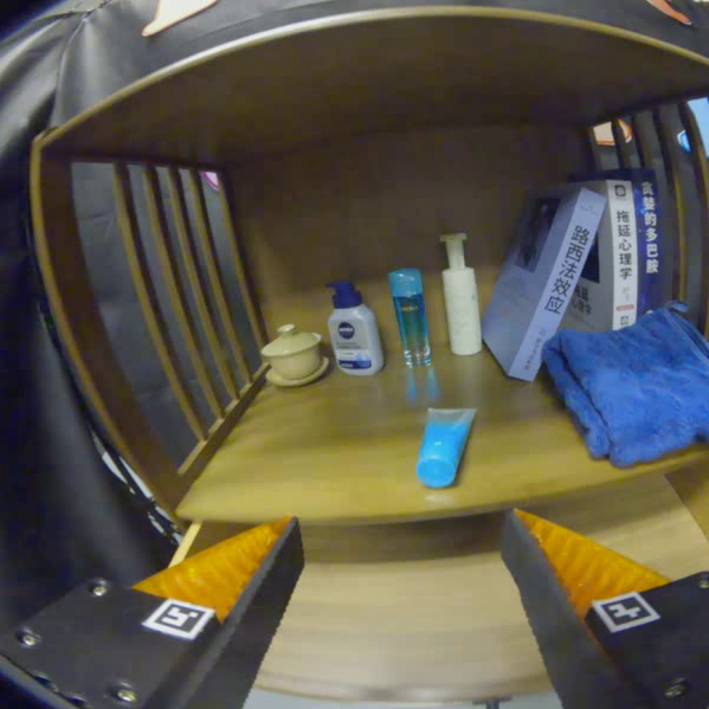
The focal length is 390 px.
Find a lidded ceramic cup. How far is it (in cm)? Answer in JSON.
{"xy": [294, 355], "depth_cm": 48.6}
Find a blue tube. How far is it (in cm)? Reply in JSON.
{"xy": [444, 448], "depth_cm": 28.9}
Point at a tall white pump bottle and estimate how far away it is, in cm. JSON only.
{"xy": [462, 295], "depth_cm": 49.9}
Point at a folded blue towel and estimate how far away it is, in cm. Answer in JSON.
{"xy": [650, 390], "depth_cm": 26.7}
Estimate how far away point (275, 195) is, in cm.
47.9
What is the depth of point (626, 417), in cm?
25.8
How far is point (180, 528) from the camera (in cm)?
28.5
